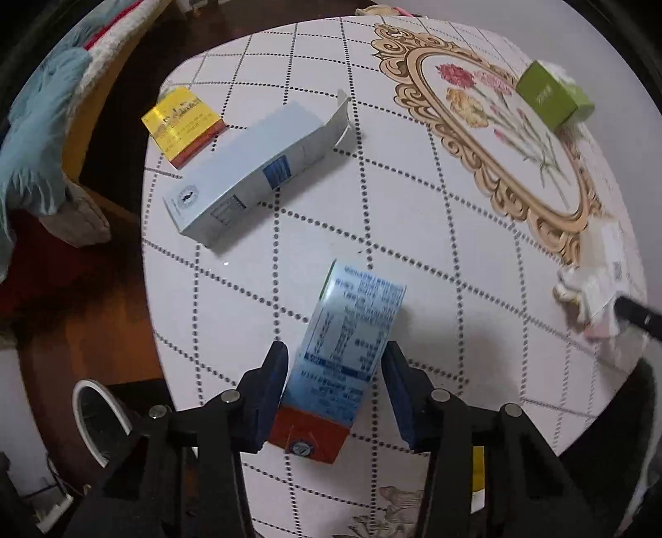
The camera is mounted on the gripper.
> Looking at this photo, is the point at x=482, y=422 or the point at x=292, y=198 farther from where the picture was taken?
point at x=292, y=198
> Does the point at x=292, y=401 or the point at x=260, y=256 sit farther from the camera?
point at x=260, y=256
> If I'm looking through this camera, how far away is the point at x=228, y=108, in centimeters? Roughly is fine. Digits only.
17
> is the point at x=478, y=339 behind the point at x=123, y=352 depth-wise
no
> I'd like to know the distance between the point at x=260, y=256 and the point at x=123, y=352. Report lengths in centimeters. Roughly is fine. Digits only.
77
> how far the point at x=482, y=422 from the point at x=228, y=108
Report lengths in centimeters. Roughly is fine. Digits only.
27
